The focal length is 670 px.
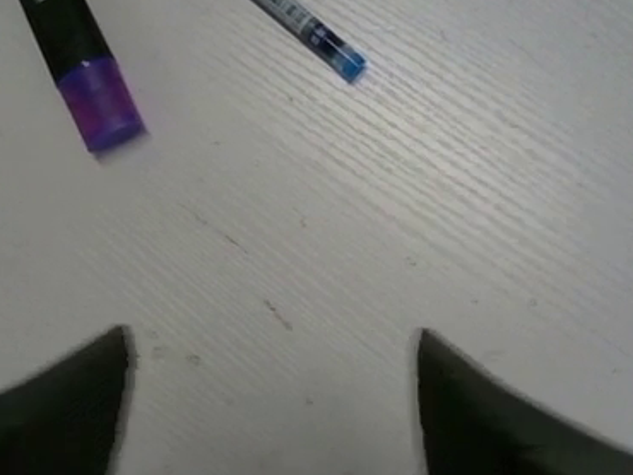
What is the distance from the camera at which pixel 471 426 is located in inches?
3.87

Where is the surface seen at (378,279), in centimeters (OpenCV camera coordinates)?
(2.5, 1.7, 27.0)

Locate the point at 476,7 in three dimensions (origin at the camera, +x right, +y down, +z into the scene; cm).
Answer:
(6.4, -9.2, 27.4)

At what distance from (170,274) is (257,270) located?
0.04 meters

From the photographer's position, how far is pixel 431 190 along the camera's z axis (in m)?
0.27

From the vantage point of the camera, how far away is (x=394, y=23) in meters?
0.28

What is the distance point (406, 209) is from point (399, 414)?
82 millimetres

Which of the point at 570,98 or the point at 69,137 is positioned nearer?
the point at 570,98

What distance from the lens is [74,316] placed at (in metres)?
0.28

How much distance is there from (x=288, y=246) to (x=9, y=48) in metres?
0.15

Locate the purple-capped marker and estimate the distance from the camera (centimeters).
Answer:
[67, 35], 27.7 centimeters

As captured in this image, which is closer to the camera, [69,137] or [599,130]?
[599,130]

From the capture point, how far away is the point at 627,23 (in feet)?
0.88

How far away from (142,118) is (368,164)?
98 millimetres

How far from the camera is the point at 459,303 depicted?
0.27 meters

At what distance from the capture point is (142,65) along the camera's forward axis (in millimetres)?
288

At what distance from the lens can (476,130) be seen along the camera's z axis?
271 mm
